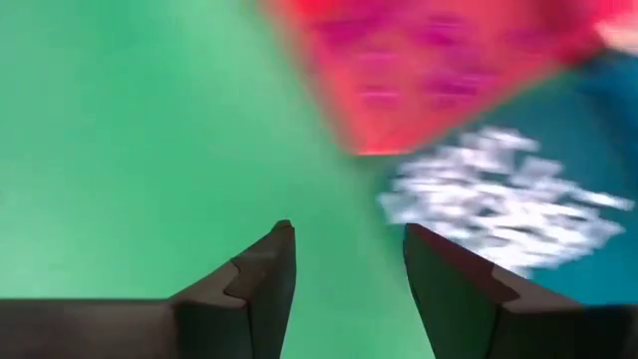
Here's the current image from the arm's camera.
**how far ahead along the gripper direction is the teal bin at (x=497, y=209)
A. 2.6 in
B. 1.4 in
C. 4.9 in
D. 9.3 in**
C

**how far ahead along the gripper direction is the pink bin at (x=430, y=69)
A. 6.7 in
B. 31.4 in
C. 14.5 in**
A

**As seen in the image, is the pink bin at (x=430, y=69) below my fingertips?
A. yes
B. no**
B

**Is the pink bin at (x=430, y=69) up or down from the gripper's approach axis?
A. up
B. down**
A

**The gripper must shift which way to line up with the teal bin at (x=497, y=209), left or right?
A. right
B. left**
A

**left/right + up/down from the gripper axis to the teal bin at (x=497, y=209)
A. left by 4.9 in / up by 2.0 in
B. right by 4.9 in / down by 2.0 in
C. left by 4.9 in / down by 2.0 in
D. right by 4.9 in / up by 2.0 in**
B

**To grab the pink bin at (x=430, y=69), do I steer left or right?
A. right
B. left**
A

